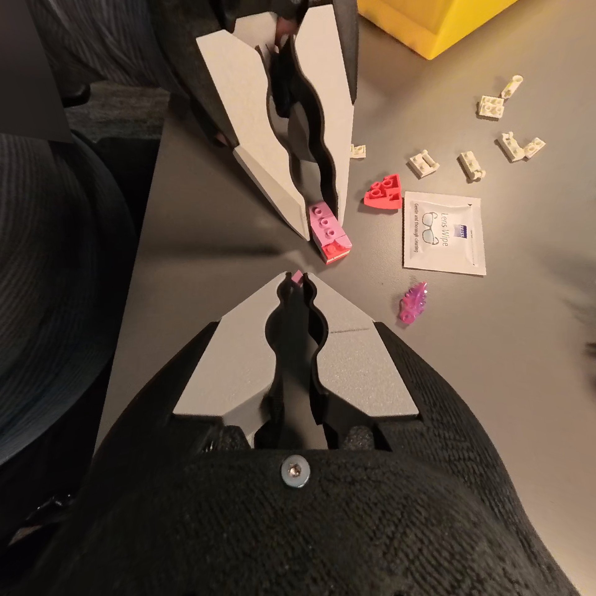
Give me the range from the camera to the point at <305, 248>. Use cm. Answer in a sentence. The range from the camera to the point at <305, 248> is 16.1 cm.
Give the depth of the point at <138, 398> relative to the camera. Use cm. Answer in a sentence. The point at <138, 398> has a depth from the camera of 6.9 cm.
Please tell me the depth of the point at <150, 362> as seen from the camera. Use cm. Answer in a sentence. The point at <150, 362> sits 14.1 cm from the camera.
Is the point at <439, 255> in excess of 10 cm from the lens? yes
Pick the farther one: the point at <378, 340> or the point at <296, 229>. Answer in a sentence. For the point at <378, 340> versus the point at <296, 229>, the deeper object is the point at <296, 229>.
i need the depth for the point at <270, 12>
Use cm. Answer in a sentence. The distance between the lens and the point at <270, 12> is 12.2 cm.
